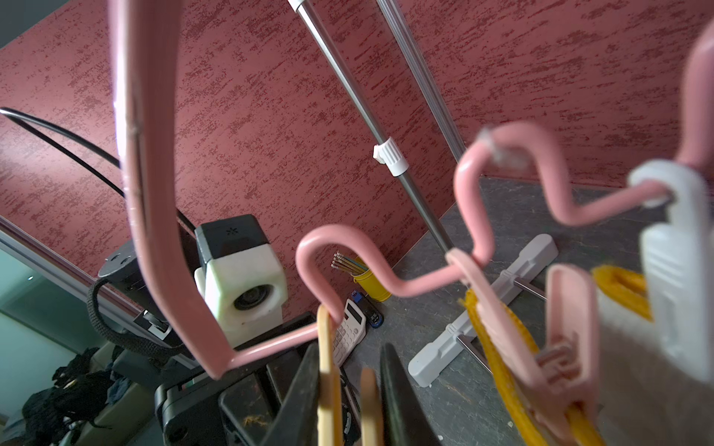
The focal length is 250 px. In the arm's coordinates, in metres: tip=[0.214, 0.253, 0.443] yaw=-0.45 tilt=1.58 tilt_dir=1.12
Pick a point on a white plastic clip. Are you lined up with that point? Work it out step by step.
White plastic clip: at (388, 154)
Spot straight below the gripper: (354, 360)
Error right in the image ≈ 0.041 m
Error up in the image ≈ 0.303 m
Image right, in the arm's axes = (cos(yaw), sin(yaw)) = (cos(-0.45), sin(-0.45)) = (0.900, -0.435)
Image up, in the arm's axes = (-sin(yaw), cos(yaw)) = (0.435, 0.900)
Move = error right · image right + error up · image up = 0.041 · (0.900, -0.435) + 0.303 · (0.435, 0.900) = (0.169, 0.255) m
Target = tip + move = (0.214, 0.253) + (0.169, 0.255) = (0.383, 0.508) m
Length of the move = √(0.169² + 0.255²) = 0.306 m
Lined up (within 0.02 m)? 0.306 ≥ 0.02, so no
